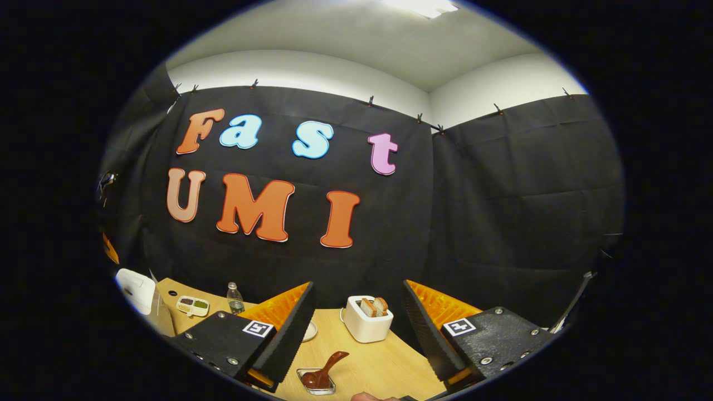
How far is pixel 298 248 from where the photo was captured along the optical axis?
0.802 metres

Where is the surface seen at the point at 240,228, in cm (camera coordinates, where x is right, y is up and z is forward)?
(-56.5, -13.1, 71.6)

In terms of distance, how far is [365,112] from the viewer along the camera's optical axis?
38.45 inches

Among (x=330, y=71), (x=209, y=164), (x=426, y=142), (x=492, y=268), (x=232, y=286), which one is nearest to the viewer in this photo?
(x=232, y=286)

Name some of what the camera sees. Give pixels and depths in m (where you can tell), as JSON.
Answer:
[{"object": "rice cooker", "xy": [135, 289]}, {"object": "white toaster", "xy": [366, 321], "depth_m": 0.466}, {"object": "wooden spoon", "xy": [333, 361]}, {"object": "clear chopstick holder", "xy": [329, 390]}]

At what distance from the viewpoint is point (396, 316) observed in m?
0.848

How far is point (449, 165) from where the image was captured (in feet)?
3.014

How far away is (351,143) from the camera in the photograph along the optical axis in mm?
926

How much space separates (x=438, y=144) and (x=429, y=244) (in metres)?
0.722

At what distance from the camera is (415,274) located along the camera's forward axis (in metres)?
0.962

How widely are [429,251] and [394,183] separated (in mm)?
493

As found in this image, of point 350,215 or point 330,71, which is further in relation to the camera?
point 330,71

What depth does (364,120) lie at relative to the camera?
966mm

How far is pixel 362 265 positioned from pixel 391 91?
190.7 cm

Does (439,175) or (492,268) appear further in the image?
(439,175)

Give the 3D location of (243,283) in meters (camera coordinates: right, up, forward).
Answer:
(-0.589, -0.464, 0.688)

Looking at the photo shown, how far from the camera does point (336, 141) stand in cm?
89.8
